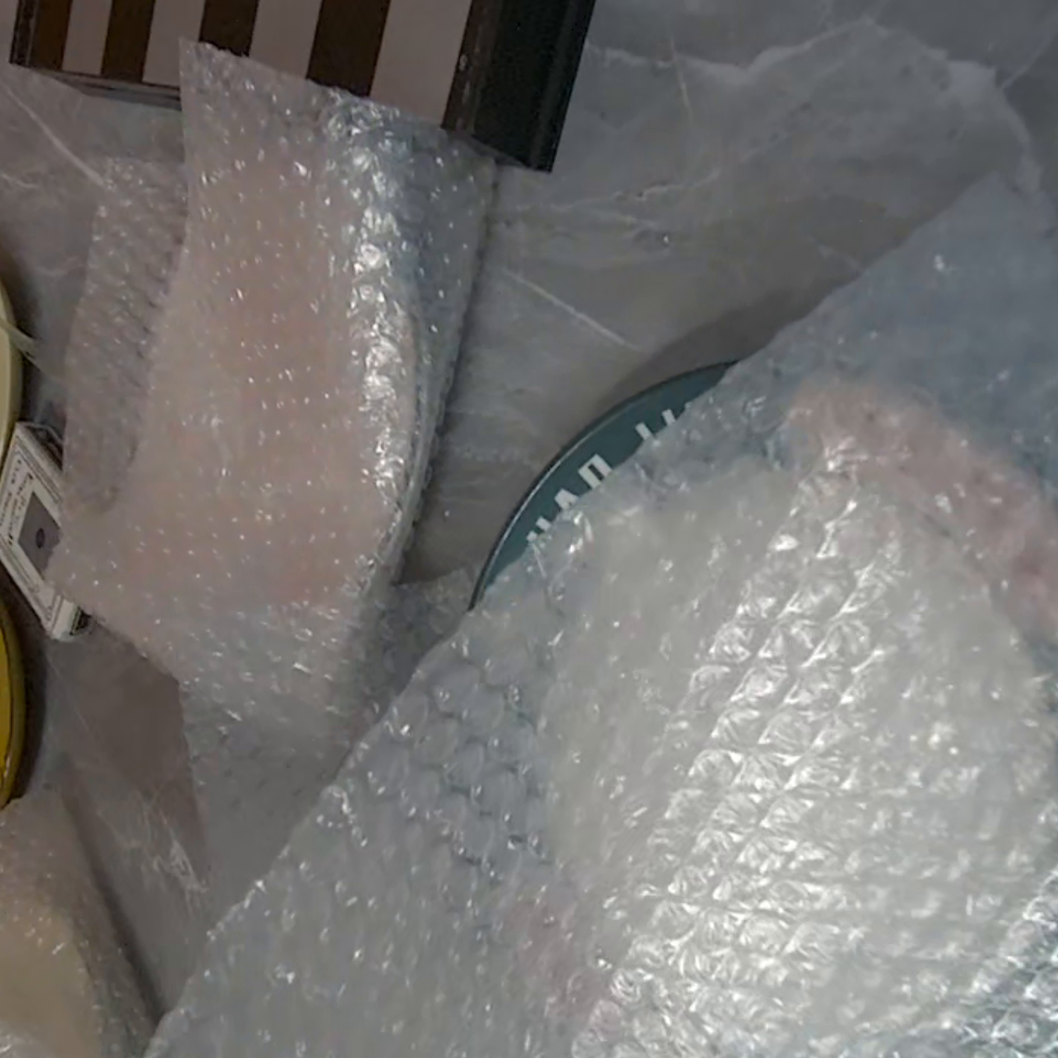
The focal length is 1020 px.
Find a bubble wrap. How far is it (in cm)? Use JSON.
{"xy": [283, 346], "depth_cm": 34.6}
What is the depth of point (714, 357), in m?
0.30
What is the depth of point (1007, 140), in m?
0.25
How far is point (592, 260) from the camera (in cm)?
32.5
